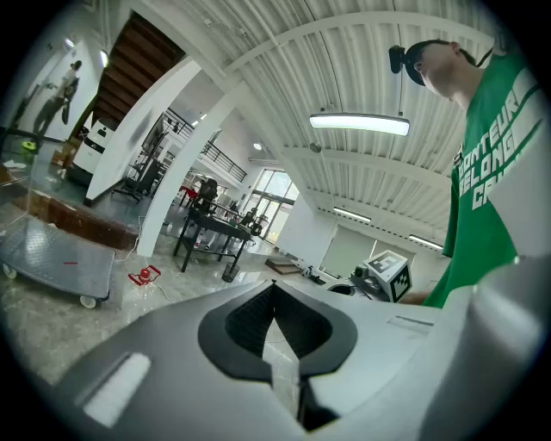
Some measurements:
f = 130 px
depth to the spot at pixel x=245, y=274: 2.57 m
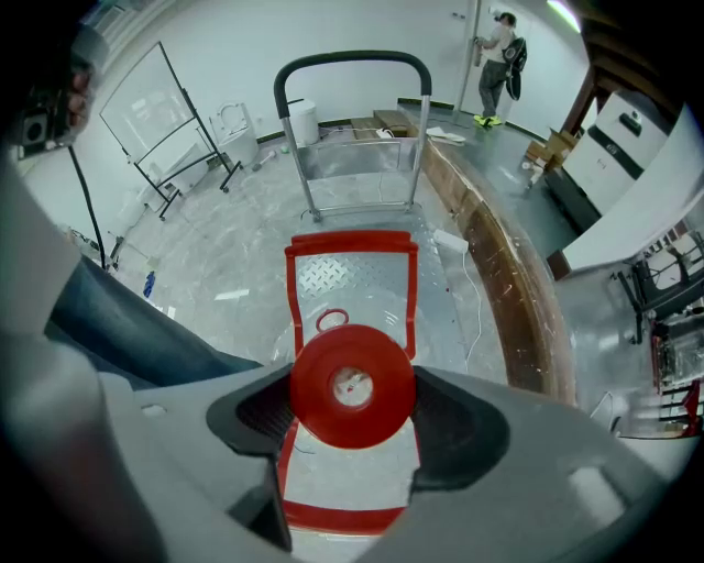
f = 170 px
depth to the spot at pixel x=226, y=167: 1.33 m
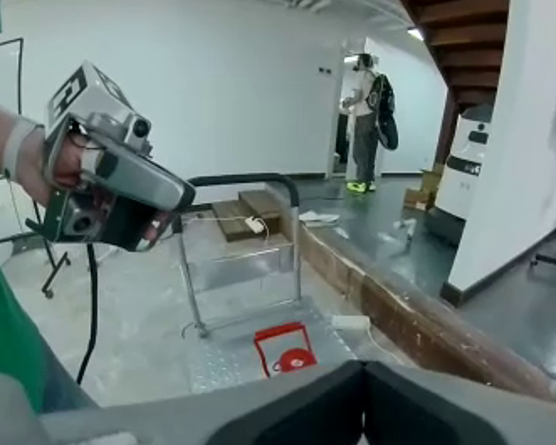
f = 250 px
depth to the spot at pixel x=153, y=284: 1.81 m
